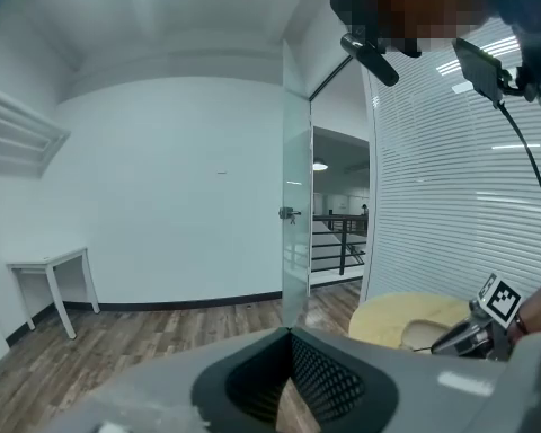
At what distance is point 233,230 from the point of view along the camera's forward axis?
5.555 ft

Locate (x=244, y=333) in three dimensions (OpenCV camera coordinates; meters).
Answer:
(-0.241, 0.989, 1.243)

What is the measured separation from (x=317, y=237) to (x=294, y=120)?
153.6cm

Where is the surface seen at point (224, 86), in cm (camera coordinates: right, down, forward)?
(-49.6, -140.4, 161.1)

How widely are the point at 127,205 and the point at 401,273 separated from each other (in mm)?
2252

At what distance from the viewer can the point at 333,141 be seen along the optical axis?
2565 millimetres

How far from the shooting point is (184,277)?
1.573 m

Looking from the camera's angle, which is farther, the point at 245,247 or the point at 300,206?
the point at 245,247

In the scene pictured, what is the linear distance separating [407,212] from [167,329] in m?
2.005

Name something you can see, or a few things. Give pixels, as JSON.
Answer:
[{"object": "small white table", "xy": [53, 276]}]

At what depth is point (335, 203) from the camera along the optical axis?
2723 millimetres

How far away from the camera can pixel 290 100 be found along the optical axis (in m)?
1.040

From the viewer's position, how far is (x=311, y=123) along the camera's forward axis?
175.8 cm

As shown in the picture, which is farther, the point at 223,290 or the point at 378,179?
the point at 223,290

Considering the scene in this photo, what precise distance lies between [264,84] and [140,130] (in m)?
1.383

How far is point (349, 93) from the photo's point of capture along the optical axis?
6.724 feet

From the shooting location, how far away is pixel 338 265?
2.348 m

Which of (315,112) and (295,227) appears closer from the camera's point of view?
(295,227)
